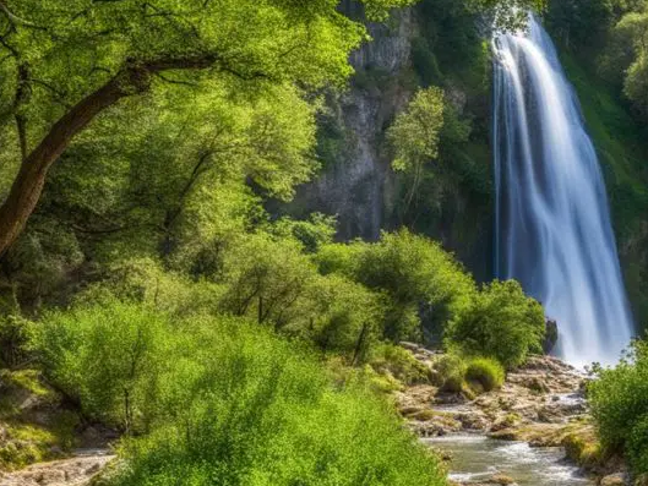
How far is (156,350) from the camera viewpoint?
48.4ft

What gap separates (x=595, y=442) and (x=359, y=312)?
12789 millimetres

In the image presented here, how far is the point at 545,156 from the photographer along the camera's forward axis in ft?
194

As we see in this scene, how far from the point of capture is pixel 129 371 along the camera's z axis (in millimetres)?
14499

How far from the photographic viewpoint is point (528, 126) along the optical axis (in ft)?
197

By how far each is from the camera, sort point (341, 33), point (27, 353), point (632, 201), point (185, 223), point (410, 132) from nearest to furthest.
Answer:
point (341, 33) → point (27, 353) → point (185, 223) → point (410, 132) → point (632, 201)

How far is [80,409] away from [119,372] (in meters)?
3.59

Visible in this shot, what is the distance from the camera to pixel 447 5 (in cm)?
6328

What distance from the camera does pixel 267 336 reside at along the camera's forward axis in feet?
54.9

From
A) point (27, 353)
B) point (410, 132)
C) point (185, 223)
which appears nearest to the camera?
point (27, 353)

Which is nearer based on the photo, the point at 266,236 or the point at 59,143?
the point at 59,143

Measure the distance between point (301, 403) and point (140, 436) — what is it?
121 inches

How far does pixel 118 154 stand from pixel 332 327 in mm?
12211

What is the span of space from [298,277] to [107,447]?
39.3 ft

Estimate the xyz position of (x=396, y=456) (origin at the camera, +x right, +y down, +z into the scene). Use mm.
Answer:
(1307, 3814, 12265)

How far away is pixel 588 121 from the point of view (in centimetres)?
6548

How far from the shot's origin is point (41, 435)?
15619 mm

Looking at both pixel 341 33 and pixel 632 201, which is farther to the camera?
pixel 632 201

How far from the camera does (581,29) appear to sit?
76.1 m

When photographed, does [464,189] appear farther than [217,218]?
Yes

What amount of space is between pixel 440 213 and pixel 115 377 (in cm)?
4579

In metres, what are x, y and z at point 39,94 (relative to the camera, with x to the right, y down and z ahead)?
(-7.39, -3.93, 20.09)

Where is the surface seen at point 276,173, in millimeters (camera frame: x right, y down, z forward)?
(-1855, -2891, 29523)
